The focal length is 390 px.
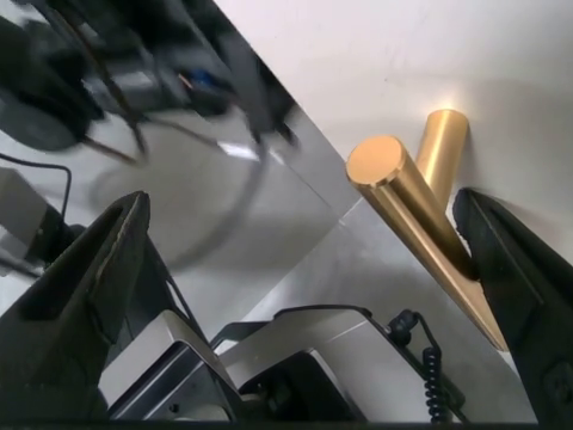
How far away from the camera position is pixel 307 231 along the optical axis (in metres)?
0.888

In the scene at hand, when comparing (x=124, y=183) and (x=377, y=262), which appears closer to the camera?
(x=124, y=183)

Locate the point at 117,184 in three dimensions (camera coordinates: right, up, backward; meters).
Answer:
(-0.284, 0.052, -0.647)

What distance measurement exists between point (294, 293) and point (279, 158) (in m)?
0.386

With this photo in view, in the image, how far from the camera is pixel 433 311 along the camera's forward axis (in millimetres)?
767

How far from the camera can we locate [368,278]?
89.0 cm

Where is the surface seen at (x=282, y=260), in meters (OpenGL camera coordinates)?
(-0.010, -0.107, -0.915)

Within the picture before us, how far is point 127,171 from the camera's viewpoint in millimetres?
643

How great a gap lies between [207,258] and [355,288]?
34.3 centimetres

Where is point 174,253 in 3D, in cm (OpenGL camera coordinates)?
(-22.3, -7.7, -77.5)

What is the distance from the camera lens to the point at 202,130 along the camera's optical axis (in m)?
0.645

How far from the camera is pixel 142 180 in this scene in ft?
2.159

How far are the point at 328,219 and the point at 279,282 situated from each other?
206 mm

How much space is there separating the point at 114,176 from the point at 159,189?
3.11 inches

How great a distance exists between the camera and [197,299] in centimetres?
87.8

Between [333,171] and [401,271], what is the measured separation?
0.263 meters

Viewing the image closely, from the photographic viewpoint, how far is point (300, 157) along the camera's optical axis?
2.461ft

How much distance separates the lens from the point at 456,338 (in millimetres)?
723

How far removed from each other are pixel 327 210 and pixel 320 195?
2.09 inches

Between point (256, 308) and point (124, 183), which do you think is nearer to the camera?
point (124, 183)

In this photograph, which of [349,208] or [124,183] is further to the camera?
[349,208]
